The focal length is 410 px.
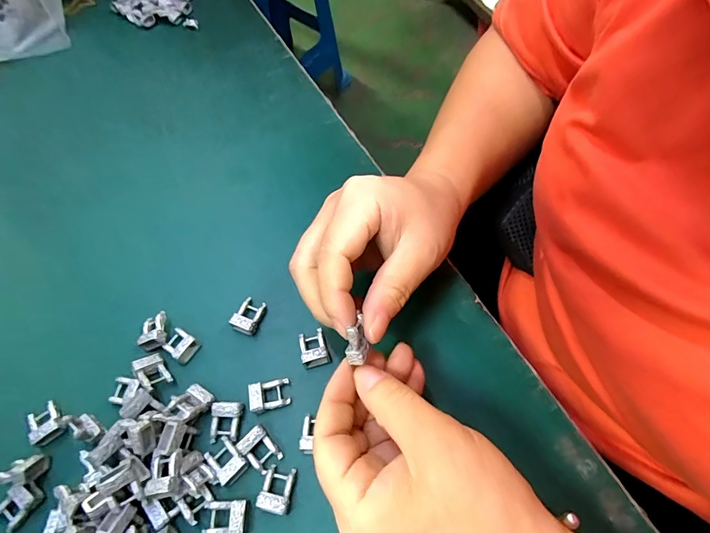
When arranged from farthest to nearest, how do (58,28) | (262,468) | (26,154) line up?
(58,28), (26,154), (262,468)

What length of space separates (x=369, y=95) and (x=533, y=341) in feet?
4.059

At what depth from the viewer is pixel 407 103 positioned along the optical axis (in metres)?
1.402

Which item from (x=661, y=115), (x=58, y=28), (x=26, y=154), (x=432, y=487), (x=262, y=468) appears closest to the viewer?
(x=432, y=487)

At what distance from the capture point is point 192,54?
0.419 metres

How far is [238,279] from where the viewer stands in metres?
0.291

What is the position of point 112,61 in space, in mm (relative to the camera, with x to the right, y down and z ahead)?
(-254, -215, 426)

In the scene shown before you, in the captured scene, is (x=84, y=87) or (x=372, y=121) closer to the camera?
(x=84, y=87)

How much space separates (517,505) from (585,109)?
0.188 meters

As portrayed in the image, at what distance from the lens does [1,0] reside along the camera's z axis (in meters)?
0.432

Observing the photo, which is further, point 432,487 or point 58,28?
point 58,28

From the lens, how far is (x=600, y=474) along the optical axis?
0.736ft

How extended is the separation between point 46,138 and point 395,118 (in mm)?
1161

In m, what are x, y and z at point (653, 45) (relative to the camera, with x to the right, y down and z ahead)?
(0.125, -0.093, 0.169)

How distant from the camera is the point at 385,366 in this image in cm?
21.4

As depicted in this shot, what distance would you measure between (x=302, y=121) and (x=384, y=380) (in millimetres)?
255

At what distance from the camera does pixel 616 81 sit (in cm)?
18.6

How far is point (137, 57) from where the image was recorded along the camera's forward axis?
1.393 ft

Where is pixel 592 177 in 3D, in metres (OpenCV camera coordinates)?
(0.124, -0.047, 0.212)

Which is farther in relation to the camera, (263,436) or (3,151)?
(3,151)

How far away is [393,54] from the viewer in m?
1.425

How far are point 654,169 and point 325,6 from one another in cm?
115.9

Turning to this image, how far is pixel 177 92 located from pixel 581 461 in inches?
17.46
